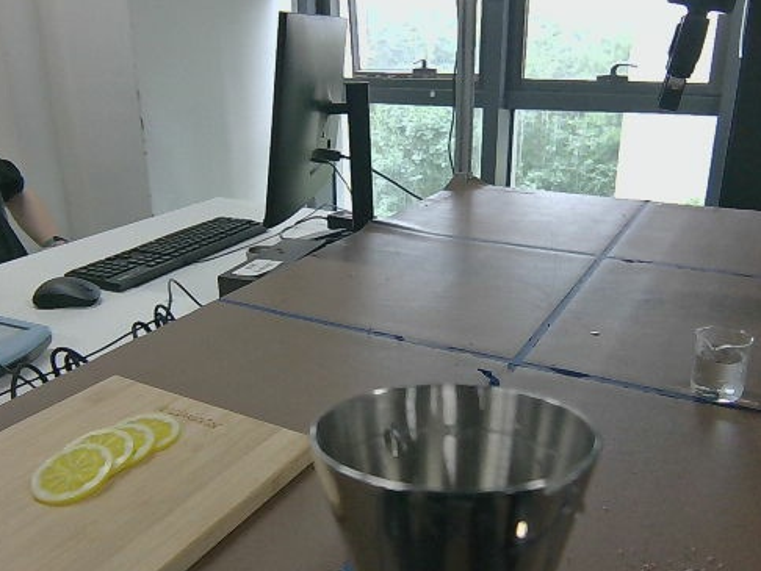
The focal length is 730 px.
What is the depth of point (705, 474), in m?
0.569
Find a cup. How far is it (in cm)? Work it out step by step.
Pixel: (722, 348)
Endpoints: (715, 399), (726, 328)
Apparent size = sqrt((726 - 715)**2 + (399 - 328)**2) = 72 px
Physical size ~ 6.8 cm
Distance from the camera = focal length * physical size / apparent size = 730 * 6.8 / 72 = 68.9 cm
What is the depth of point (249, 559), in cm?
48.4
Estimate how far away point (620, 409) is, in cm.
66.5
